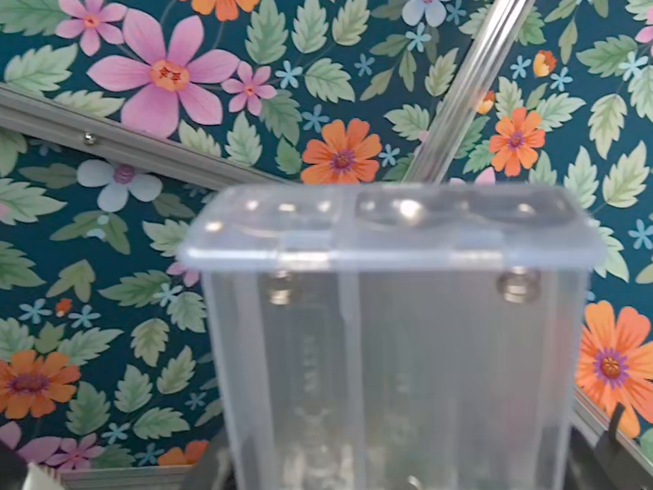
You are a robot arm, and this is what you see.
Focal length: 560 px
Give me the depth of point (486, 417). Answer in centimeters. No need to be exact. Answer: The camera is separated from point (486, 417) by 8 cm.
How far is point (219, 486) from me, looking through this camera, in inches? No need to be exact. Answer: Along the camera's viewing axis, point (219, 486) is 4 in out.
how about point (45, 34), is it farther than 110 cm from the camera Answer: no
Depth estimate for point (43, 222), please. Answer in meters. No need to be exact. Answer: Seen from the camera, point (43, 222) lies at a depth of 0.64 m.
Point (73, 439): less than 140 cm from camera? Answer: yes
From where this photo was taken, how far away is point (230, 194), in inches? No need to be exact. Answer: The range from the camera to point (230, 194) is 3 in.
